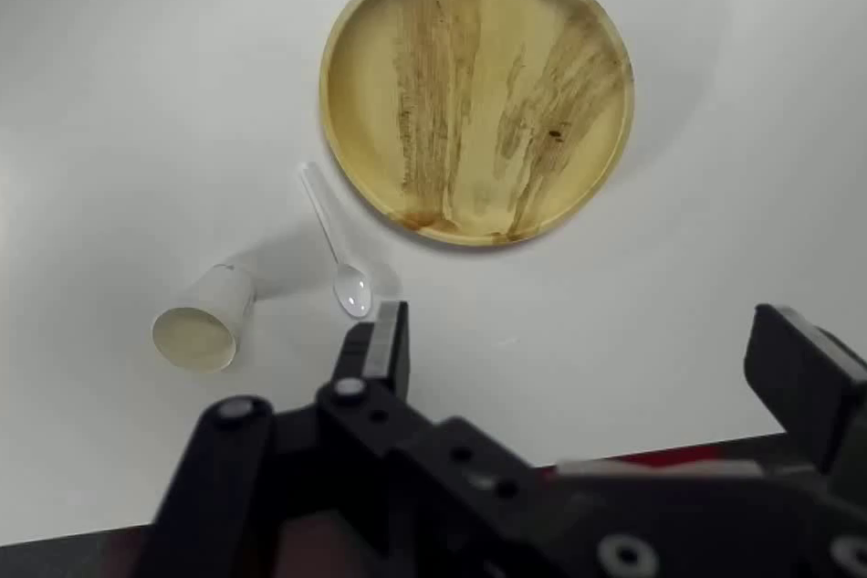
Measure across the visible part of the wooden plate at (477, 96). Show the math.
Actual size ≈ 25.7 cm
Edge pixels: (319, 97), (632, 97)
Size in pixels = 632 - 319 = 313 px
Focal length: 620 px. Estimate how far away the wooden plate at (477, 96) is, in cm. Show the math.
Depth = focal length · actual size / size in pixels = 620 · 25.7 / 313 = 50.9 cm
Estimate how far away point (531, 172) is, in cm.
56.1
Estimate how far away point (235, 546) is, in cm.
7.8
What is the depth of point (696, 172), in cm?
58.9
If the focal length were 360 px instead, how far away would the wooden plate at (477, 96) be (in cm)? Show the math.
Depth = focal length · actual size / size in pixels = 360 · 25.7 / 313 = 29.6 cm
